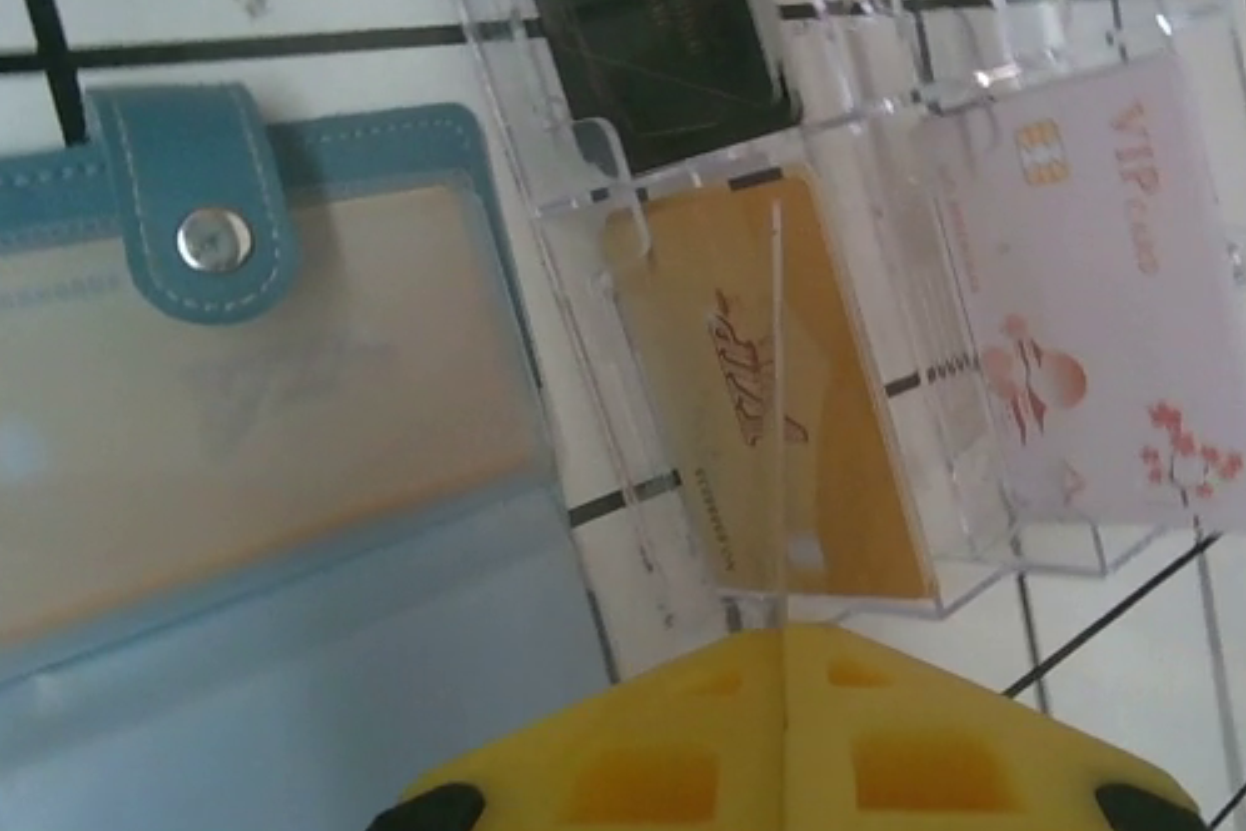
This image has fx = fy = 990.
Q: the white VIP card seen at <1077, 183> how wide
(A) 2 centimetres (B) 11 centimetres (C) 5 centimetres
A: C
Q: Next: overall length of the white VIP card seen at <1077, 183>.
(A) 6 centimetres (B) 9 centimetres
A: B
Q: The gold card seen at <799, 489> — real length?
(A) 15 centimetres (B) 9 centimetres (C) 3 centimetres (D) 5 centimetres
A: B
